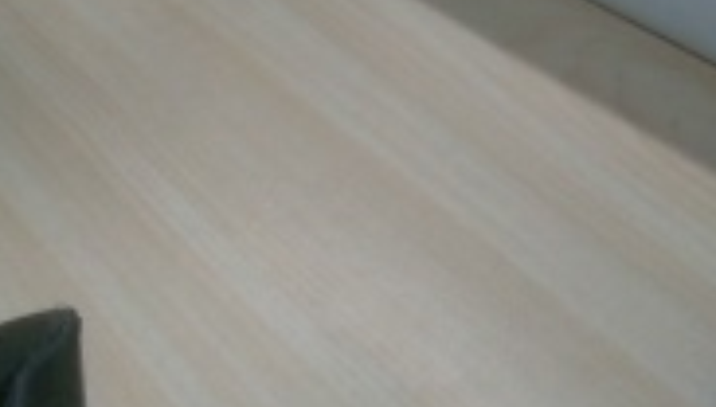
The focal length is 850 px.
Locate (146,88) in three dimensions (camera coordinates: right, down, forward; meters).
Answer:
(-0.062, -0.033, 0.252)

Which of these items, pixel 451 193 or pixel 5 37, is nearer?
pixel 451 193

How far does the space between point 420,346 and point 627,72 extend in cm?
9.9

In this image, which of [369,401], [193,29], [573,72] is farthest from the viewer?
[193,29]

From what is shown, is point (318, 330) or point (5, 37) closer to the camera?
point (318, 330)

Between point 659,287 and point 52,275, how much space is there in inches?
5.80

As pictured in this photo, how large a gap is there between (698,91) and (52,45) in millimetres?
188

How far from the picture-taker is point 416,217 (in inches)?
8.41

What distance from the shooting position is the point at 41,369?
83mm

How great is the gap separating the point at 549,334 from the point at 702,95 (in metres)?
0.083

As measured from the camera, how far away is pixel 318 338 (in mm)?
195

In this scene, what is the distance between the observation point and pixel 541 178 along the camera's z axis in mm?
217

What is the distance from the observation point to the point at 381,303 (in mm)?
199

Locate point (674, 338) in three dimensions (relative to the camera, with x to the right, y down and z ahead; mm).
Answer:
(69, 30, 187)

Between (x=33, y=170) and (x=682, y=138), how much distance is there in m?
0.173

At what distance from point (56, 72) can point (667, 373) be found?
0.191 metres

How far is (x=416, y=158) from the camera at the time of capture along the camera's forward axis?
0.739 feet

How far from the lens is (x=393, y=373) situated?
188mm

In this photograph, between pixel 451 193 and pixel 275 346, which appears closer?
pixel 275 346

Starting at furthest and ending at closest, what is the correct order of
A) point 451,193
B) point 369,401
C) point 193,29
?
1. point 193,29
2. point 451,193
3. point 369,401

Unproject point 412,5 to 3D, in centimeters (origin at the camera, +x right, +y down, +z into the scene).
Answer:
(1.6, -5.8, 26.1)

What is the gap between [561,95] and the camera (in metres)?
0.233

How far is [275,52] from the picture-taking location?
0.255 metres
